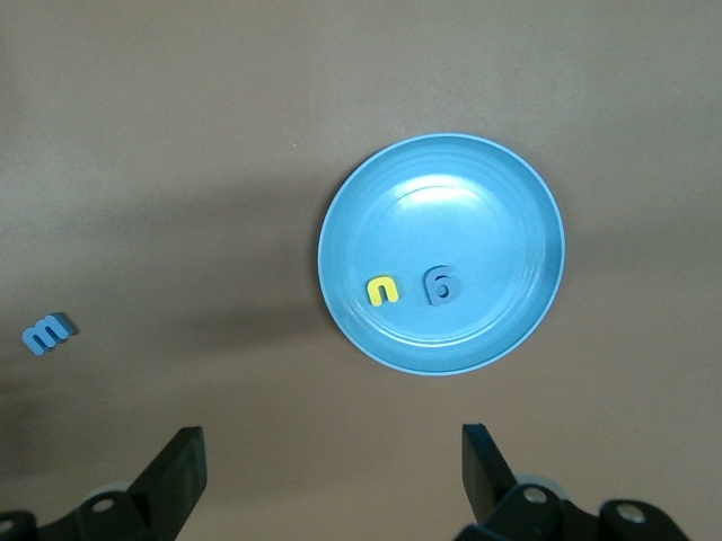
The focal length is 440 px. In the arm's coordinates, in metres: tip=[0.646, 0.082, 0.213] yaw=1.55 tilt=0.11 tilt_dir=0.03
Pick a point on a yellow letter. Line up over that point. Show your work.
Yellow letter: at (381, 282)
Going straight down, the gripper lands at: (346, 287)
Offset right in the picture ≈ 0.030 m
Offset up in the picture ≈ 0.004 m
Picture right, in the arm's axes = (cos(yaw), sin(yaw)) = (cos(1.55), sin(1.55)) = (0.021, 1.000)
Picture up, in the arm's axes = (-sin(yaw), cos(yaw)) = (-1.000, 0.021)
Move = offset right × picture right + offset up × picture up = 0.030 × (0.021, 1.000) + 0.004 × (-1.000, 0.021) = (-0.003, 0.030) m
Target = tip + move = (0.646, 0.082) + (-0.003, 0.030) = (0.643, 0.112) m
Distance to move = √((-0.003)² + 0.030²) = 0.030 m
Lined up to begin with (within 0.02 m)? 0.030 ≥ 0.02, so no
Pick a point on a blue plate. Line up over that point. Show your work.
Blue plate: at (442, 241)
Going straight down, the gripper lands at: (346, 287)
Offset right in the picture ≈ 0.080 m
Offset up in the picture ≈ 0.037 m
Picture right, in the arm's axes = (cos(yaw), sin(yaw)) = (cos(1.55), sin(1.55)) = (0.021, 1.000)
Picture up, in the arm's axes = (-sin(yaw), cos(yaw)) = (-1.000, 0.021)
Move = offset right × picture right + offset up × picture up = 0.080 × (0.021, 1.000) + 0.037 × (-1.000, 0.021) = (-0.035, 0.081) m
Target = tip + move = (0.646, 0.082) + (-0.035, 0.081) = (0.611, 0.163) m
Distance to move = √((-0.035)² + 0.081²) = 0.088 m
Lined up to begin with (within 0.02 m)? 0.088 ≥ 0.02, so no
